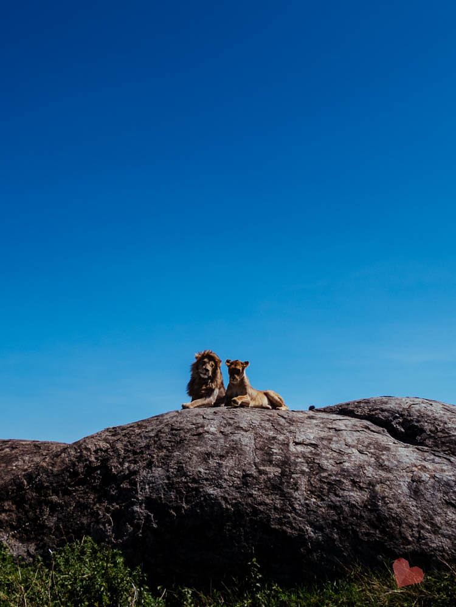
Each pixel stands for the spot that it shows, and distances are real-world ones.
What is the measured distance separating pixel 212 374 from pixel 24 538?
19.5 ft

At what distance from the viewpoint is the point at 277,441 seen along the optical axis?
10.6 metres

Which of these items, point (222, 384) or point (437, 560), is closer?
point (437, 560)

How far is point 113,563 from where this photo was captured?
916 cm

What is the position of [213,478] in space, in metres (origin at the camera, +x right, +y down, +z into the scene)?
(-0.28, 3.33, 9.92)

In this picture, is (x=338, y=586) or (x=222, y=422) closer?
(x=338, y=586)

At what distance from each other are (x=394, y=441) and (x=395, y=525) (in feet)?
7.14

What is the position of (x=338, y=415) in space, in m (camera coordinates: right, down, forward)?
(2.65, 2.69, 12.48)

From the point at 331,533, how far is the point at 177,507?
9.34 feet

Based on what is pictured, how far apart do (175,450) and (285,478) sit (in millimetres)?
2262

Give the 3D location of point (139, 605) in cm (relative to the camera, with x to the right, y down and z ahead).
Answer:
(-145, 496, 854)

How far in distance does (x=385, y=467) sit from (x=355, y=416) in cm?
264

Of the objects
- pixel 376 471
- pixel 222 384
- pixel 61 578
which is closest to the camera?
pixel 61 578

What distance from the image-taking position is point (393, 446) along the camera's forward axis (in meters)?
10.9

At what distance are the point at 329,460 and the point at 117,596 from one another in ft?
14.9

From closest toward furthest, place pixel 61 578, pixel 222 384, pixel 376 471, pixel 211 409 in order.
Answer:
1. pixel 61 578
2. pixel 376 471
3. pixel 211 409
4. pixel 222 384

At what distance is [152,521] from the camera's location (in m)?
9.75

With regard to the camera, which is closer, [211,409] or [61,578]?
[61,578]

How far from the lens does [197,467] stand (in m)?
10.1

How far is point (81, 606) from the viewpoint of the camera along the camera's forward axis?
816 centimetres

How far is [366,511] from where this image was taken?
31.2 ft

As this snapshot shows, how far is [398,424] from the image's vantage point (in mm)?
12273

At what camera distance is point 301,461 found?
1020cm
